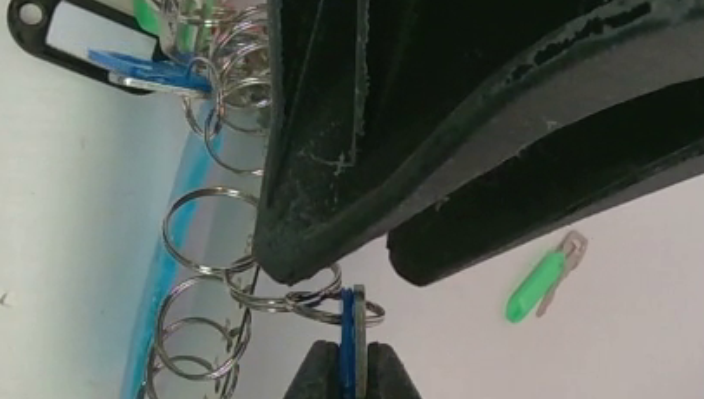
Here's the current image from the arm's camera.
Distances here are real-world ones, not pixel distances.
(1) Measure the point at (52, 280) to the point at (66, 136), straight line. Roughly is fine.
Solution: 0.05 m
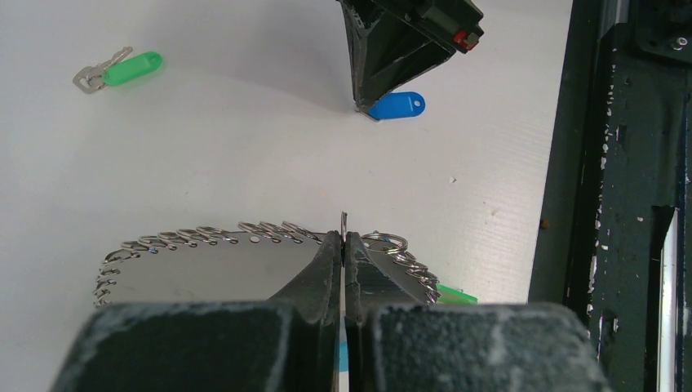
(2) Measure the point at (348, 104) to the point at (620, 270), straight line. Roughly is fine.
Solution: 0.24 m
